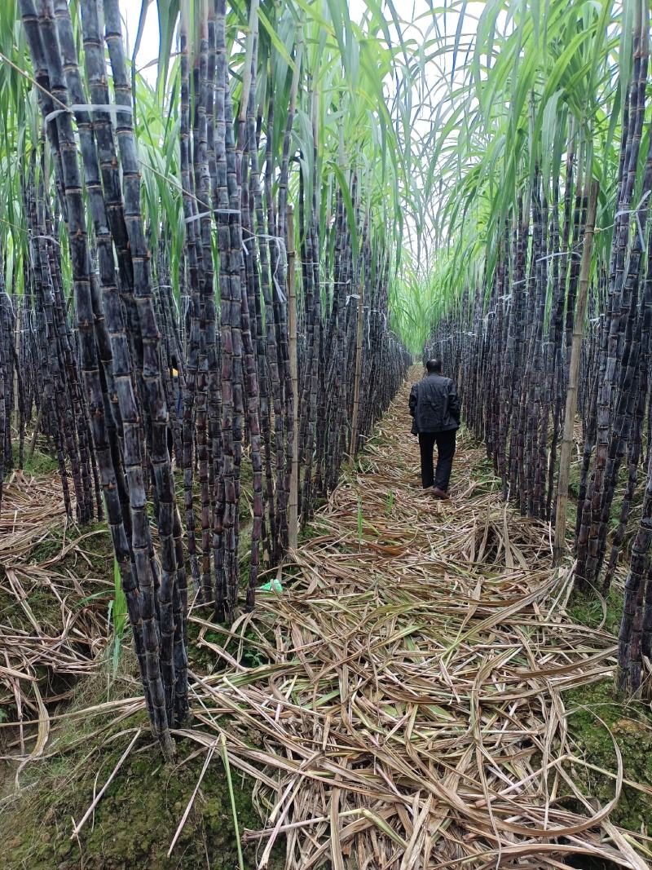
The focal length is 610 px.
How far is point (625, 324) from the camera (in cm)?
391.7
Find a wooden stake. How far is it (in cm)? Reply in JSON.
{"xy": [574, 377], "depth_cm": 430.1}
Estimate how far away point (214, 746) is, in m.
3.115
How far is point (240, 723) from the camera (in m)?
3.287
